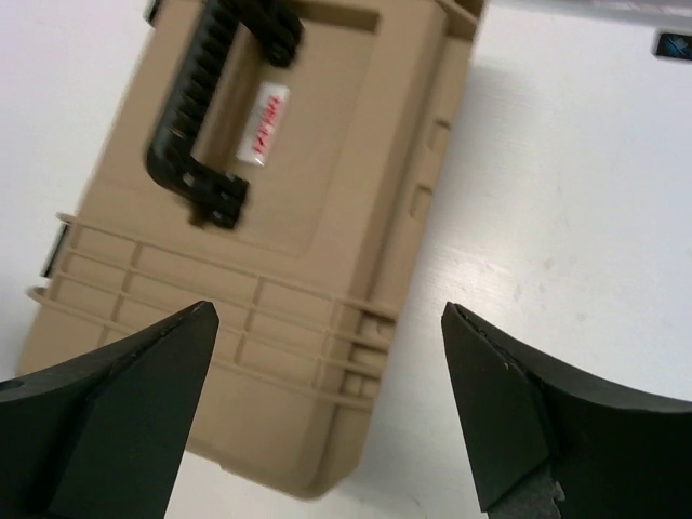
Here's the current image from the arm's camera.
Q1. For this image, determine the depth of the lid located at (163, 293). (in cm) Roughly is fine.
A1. 27 cm

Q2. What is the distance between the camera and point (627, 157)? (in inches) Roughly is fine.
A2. 17 in

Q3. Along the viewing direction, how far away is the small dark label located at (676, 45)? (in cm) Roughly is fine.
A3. 45 cm

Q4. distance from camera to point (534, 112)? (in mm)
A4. 467 mm

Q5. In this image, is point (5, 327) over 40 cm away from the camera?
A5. yes

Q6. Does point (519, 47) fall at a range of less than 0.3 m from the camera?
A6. no

